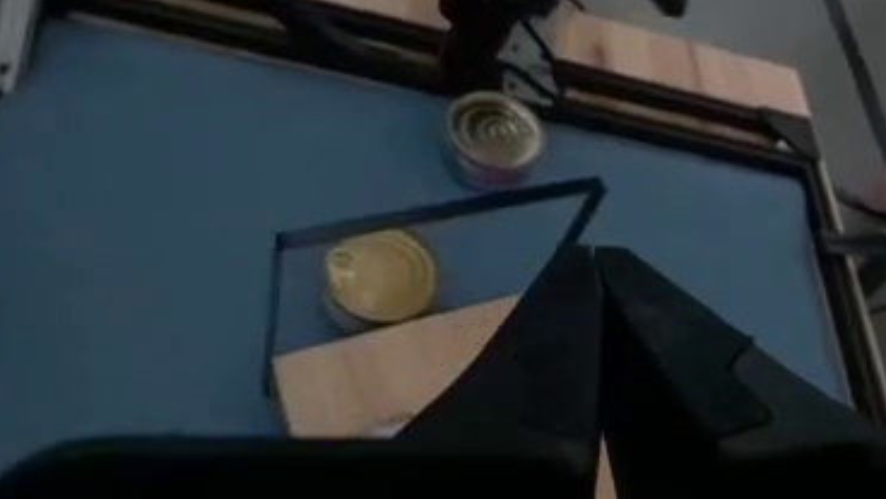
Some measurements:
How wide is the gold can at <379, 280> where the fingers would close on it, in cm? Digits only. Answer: 8.1
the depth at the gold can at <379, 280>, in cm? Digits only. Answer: 56.9
